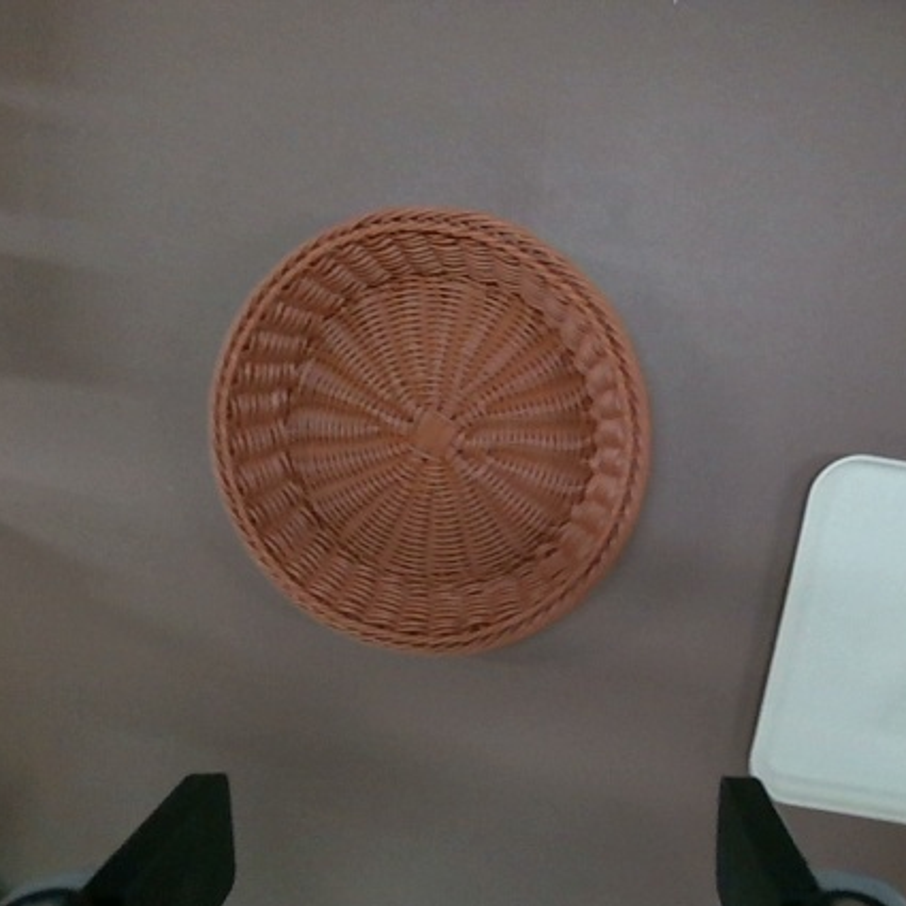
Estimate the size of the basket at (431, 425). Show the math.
Physical size ≈ 28.9 cm
Edges: (431, 209), (431, 651)
Size in pixels = 651 - 209 = 442 px
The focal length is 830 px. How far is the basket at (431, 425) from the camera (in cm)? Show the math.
Distance = focal length · physical size / size in pixels = 830 · 28.9 / 442 = 54.3 cm
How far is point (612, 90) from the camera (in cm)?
54.5
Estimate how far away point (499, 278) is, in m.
0.55
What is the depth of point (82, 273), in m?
0.59
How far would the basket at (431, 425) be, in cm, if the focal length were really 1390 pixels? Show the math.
Distance = focal length · physical size / size in pixels = 1390 · 28.9 / 442 = 90.9 cm
